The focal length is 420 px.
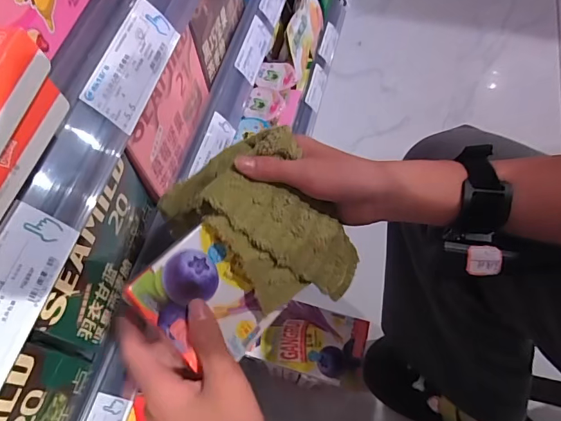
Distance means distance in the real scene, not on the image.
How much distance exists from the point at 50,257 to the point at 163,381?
10.3 centimetres

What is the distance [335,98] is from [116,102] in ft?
2.731

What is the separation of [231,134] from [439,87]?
2.423 ft

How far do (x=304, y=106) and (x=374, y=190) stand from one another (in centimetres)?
50.5

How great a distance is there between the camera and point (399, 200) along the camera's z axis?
1.129ft

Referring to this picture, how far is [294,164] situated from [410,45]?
0.932m

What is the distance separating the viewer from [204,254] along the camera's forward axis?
303 millimetres

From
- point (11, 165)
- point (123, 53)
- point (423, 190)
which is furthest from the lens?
point (423, 190)

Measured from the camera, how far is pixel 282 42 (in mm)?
767

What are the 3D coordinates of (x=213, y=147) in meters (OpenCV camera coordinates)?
(-0.079, -0.074, 0.492)

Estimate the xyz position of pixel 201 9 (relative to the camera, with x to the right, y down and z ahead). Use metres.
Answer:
(-0.083, -0.209, 0.436)

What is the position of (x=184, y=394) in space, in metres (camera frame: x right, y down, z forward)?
(-0.059, 0.112, 0.256)

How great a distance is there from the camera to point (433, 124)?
1030 millimetres

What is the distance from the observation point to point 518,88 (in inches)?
41.80

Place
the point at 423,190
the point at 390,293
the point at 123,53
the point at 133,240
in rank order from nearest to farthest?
the point at 123,53 < the point at 423,190 < the point at 133,240 < the point at 390,293

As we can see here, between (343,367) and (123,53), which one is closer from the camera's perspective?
(123,53)

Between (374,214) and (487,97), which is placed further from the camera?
(487,97)

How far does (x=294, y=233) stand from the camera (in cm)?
33.5

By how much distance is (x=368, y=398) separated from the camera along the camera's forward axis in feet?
2.354

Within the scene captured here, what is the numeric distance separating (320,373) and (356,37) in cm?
90.3

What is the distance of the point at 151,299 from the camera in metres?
0.281

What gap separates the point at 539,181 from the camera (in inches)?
13.32
